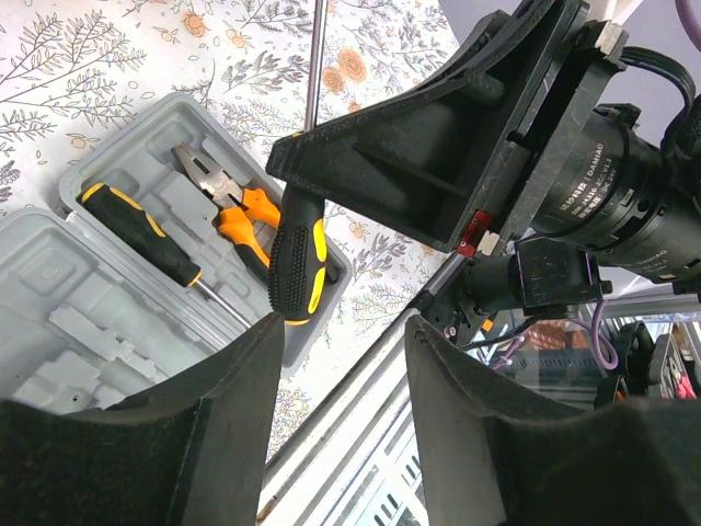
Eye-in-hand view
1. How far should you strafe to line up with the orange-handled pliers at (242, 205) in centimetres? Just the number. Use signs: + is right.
-7.9
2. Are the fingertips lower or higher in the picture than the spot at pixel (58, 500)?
higher
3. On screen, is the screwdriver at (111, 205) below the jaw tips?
no
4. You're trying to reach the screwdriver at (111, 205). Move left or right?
left
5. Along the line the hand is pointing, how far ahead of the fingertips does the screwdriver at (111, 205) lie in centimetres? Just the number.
11.2
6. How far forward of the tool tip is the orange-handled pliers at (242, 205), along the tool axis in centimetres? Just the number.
16.1
